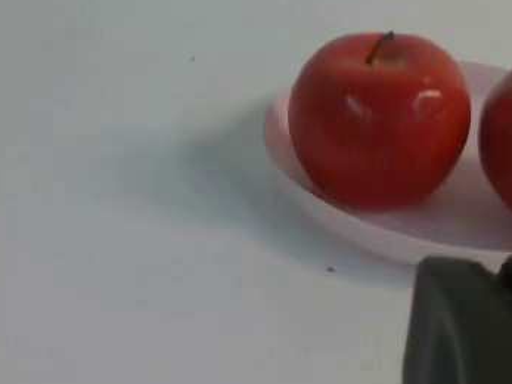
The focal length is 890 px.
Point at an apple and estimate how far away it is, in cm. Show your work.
Location: (378, 104)
Endpoints: (288, 121), (469, 121)
Span in the image = 469 - 288 = 181 px
True span: about 7.7 cm
Depth = focal length * true span / span in the image = 890 * 7.7 / 181 = 37.9 cm
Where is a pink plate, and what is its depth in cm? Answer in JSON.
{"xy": [464, 222], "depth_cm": 40.6}
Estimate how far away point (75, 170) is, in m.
0.460
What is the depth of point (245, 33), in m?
0.613
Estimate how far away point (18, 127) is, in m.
0.502
